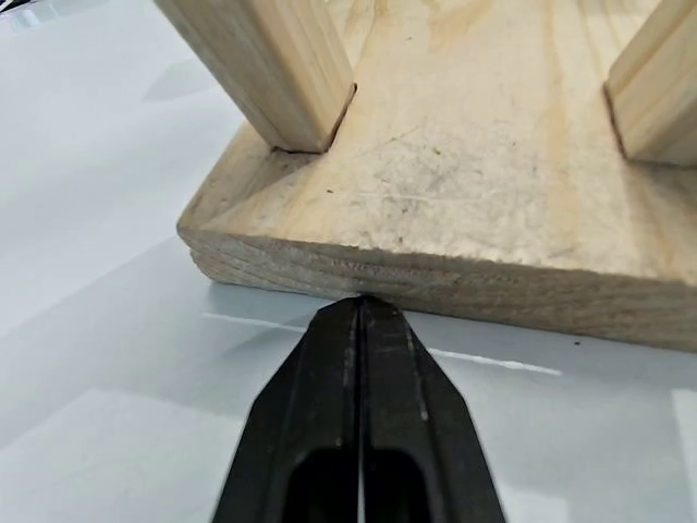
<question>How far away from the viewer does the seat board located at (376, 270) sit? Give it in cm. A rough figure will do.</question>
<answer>8 centimeters</answer>
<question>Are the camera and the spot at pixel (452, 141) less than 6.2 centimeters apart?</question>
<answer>no</answer>
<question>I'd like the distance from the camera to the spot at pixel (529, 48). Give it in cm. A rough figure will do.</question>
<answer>11 centimeters</answer>
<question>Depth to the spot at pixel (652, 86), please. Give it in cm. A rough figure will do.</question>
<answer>8 centimeters</answer>
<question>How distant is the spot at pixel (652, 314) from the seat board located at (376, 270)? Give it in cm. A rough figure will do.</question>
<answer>6 centimeters</answer>
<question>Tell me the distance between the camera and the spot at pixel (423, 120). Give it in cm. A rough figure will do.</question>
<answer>10 centimeters</answer>
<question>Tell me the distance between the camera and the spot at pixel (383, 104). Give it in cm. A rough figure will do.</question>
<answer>10 centimeters</answer>
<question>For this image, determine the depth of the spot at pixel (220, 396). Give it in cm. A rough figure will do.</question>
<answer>9 centimeters</answer>
